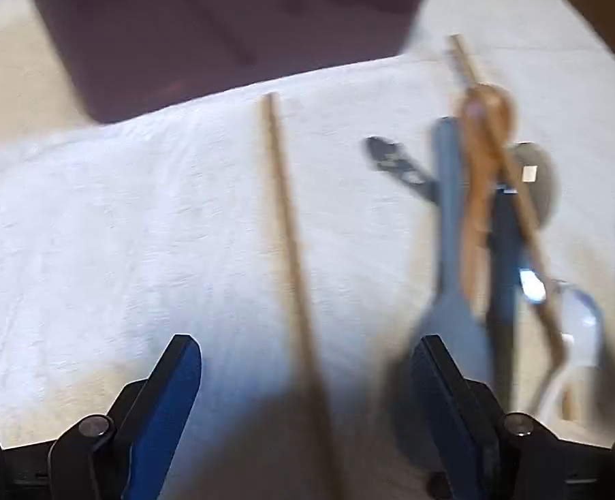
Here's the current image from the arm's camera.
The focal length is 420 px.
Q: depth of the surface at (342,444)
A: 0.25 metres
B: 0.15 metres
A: B
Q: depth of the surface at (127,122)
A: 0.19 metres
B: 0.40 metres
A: A
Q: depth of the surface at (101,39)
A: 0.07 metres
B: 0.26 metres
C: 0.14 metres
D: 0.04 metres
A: C
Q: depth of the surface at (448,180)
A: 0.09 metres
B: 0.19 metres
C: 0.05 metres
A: B
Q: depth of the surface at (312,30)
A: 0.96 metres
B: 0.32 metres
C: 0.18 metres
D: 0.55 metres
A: C
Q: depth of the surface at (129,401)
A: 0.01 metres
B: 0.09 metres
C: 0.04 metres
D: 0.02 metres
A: B
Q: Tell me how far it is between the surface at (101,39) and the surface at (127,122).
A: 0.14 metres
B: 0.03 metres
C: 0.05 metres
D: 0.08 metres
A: C
